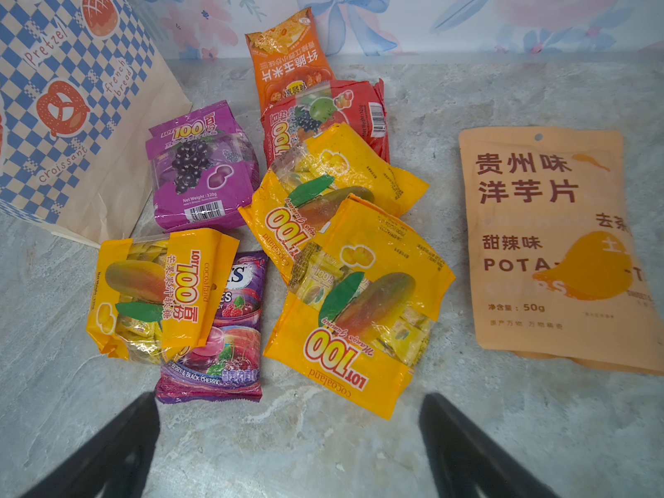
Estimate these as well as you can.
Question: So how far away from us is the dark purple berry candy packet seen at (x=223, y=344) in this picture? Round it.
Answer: 30 centimetres

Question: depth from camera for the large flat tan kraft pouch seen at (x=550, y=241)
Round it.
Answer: 32 centimetres

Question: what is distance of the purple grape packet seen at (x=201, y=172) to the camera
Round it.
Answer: 35 centimetres

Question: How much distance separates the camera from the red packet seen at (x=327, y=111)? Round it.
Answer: 37 centimetres

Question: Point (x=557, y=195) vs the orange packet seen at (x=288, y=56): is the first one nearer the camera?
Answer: yes

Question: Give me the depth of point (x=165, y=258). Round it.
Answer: 31 centimetres

